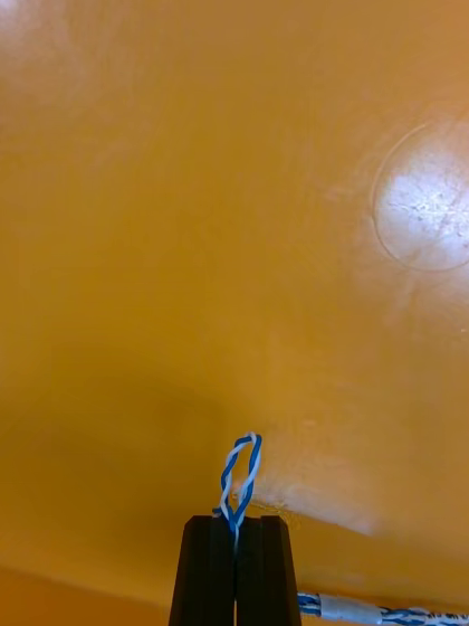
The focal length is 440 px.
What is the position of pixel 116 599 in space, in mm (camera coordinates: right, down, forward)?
(-33, 81, 123)

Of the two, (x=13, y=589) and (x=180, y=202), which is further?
(x=13, y=589)

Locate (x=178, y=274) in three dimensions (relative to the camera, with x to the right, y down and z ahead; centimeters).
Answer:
(-1.2, -0.8, 9.6)

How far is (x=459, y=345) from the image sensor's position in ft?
0.35

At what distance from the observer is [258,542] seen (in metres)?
0.10

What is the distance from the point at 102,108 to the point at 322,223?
0.05 metres

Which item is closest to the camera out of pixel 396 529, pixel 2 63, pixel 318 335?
pixel 2 63

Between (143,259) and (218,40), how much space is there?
0.04 meters

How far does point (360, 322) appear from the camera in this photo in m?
0.10

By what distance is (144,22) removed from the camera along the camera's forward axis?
0.08 m

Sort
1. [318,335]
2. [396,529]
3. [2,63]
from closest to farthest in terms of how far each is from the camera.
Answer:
[2,63] < [318,335] < [396,529]

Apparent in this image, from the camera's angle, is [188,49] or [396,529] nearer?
[188,49]

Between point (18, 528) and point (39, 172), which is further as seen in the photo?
point (18, 528)

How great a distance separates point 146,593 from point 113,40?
13.7 cm

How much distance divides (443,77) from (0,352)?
111 mm

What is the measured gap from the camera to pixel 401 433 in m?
0.11

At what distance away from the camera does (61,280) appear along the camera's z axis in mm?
95

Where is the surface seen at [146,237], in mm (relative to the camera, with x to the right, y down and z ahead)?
(-19, -16, 94)

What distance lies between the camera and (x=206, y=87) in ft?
0.28

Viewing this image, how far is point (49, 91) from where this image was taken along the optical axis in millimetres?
84

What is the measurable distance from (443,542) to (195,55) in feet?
0.46

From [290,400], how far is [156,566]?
62 mm

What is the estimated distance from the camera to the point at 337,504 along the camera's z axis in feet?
0.39
